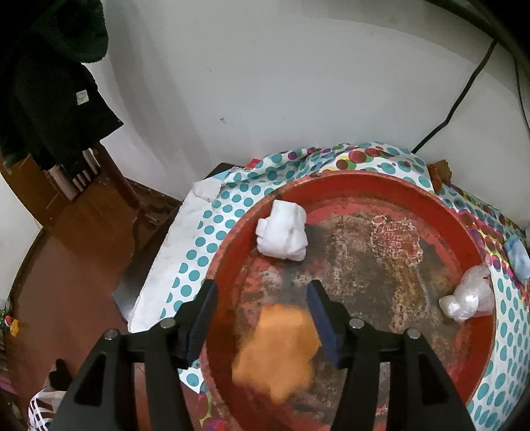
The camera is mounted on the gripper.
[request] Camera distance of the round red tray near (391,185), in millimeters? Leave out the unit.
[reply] 222
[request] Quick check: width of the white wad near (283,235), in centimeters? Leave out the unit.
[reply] 4.8
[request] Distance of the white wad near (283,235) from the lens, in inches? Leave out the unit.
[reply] 7.1
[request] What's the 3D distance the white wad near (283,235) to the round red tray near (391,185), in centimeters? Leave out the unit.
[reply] 16.7
